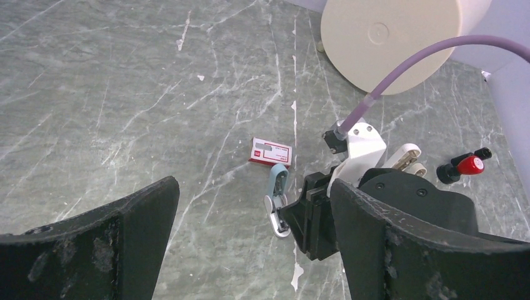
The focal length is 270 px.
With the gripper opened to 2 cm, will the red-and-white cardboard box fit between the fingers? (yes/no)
no
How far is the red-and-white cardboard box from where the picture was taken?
44.2 cm
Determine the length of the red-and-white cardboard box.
6.9 cm
